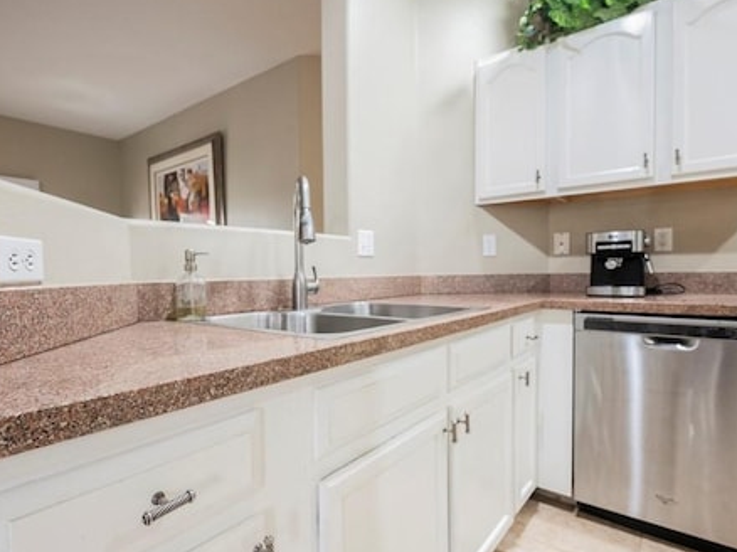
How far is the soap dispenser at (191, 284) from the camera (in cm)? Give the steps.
Endpoints: (191, 249), (189, 319)
True span ≈ 19.6 cm
Span in pixels = √((191 − 189)² + (319 − 249)²) = 70 px
Focal length ≈ 450 px
Depth = focal length × true span ÷ span in pixels = 450 × 19.6 ÷ 70 = 126.0 cm
